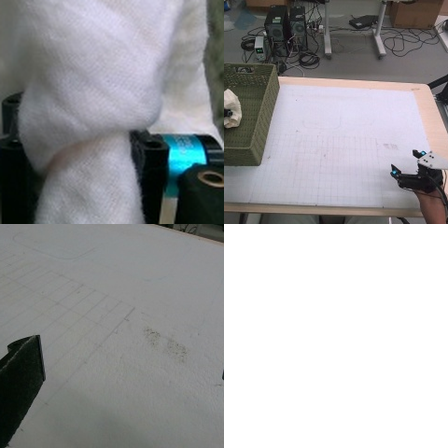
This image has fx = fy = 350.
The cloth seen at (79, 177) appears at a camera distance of 75 mm.
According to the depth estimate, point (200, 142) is 91 mm from the camera.
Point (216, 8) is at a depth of 180 mm.
